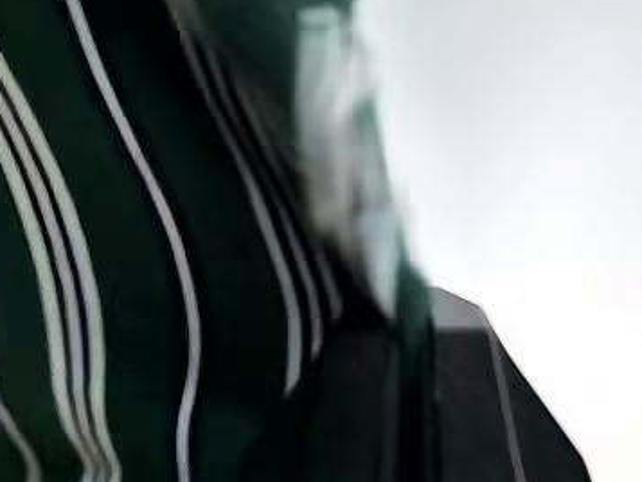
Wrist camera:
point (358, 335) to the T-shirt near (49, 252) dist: 3.1 inches.
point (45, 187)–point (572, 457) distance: 4.1 inches.
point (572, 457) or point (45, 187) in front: Point (572, 457).
